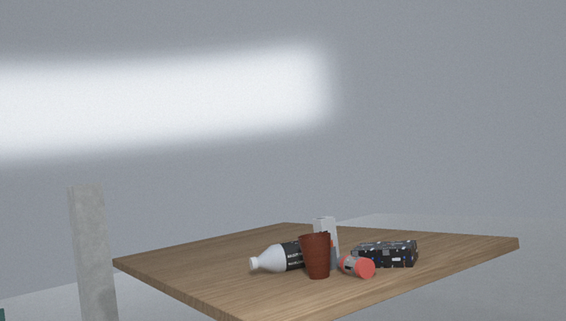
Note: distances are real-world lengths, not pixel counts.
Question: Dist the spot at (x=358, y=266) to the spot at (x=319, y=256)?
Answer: 0.09m

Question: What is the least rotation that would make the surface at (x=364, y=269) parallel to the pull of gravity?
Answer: 0 degrees

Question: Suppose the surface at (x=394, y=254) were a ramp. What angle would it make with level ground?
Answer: 90 degrees

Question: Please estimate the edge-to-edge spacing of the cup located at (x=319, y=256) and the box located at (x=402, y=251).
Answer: 0.06m

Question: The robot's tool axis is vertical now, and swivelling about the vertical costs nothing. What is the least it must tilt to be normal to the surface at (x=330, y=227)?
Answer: 90 degrees

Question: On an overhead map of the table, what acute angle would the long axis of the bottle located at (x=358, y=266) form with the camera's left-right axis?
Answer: 62 degrees

